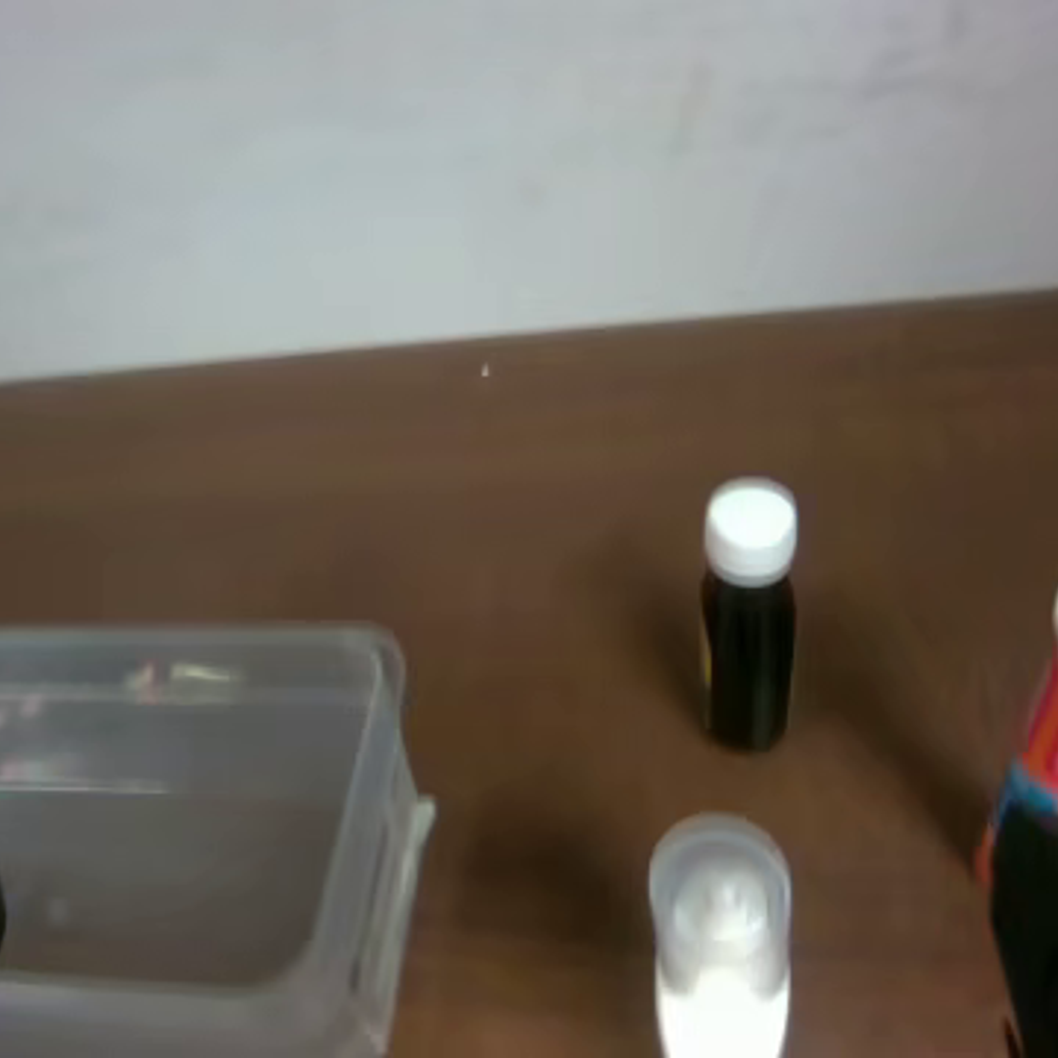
Q1. To crop the dark bottle seen at (747, 603) out of the photo while keeping the white bottle seen at (715, 877), which edge should you trim from: bottom or top?
A1. top

Q2. If the camera moved only as far as the dark bottle seen at (747, 603) is away, would it still fall short of the white bottle seen at (715, 877)?
A2. no

Q3. If both were the same real size, which would look bigger in the photo: the white cap seen at (753, 509) or the white bottle seen at (715, 877)?
A3. the white bottle

